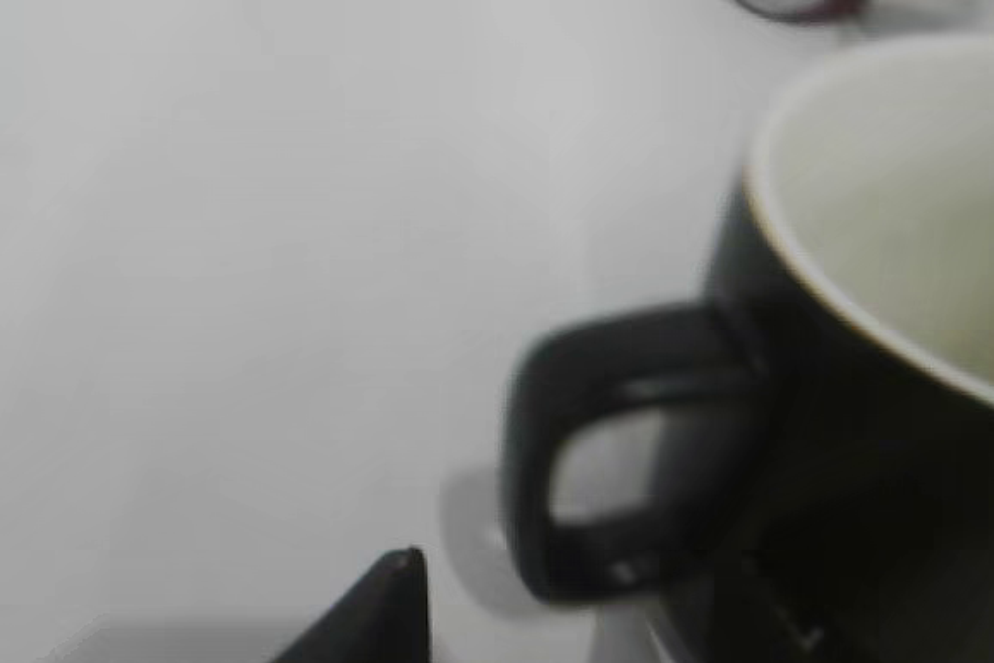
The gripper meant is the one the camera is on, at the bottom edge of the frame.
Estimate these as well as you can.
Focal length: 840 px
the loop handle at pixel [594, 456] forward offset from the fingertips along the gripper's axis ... 6 centimetres
